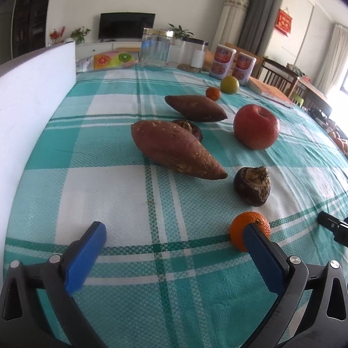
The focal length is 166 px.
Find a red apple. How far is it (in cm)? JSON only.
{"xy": [256, 126], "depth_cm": 18.3}
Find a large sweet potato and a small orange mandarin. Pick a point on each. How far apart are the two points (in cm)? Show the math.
Large sweet potato: pixel (175, 148), depth ≈ 13.7 cm
Small orange mandarin: pixel (240, 230), depth ≈ 11.6 cm
Gap across the image ≈ 8.1 cm
Depth gap = 13.7 − 11.6 = 2.1 cm
Total distance = √(gap across the image² + depth gap²) = √(8.1² + 2.1²) = 8.4 cm
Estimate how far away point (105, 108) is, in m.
0.214
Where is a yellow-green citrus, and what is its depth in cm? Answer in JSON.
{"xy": [229, 85], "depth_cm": 34.5}
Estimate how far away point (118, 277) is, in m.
0.092
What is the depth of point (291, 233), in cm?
13.6
